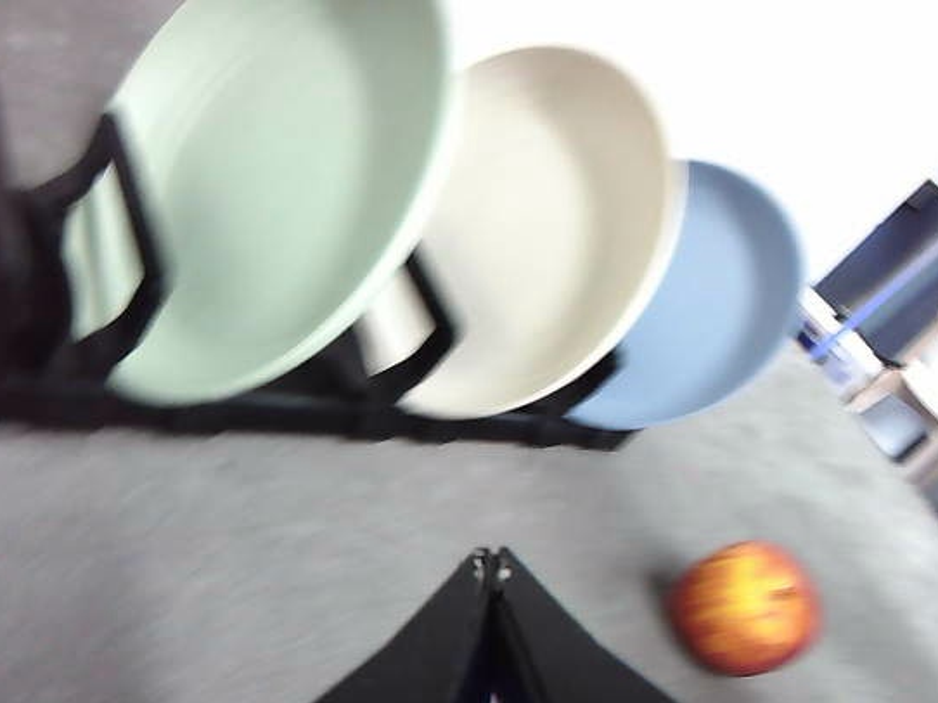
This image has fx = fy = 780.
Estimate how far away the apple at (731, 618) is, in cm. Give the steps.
Real span: about 8.0 cm
Edge pixels: (687, 645), (806, 574)
Span in the image = sqrt((806 - 687)^2 + (645 - 574)^2) = 139 px
Distance from the camera = focal length * real span / span in the image = 780 * 8.0 / 139 = 44.9 cm
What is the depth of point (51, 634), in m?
0.25
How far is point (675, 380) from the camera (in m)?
0.50
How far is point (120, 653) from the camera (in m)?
0.26
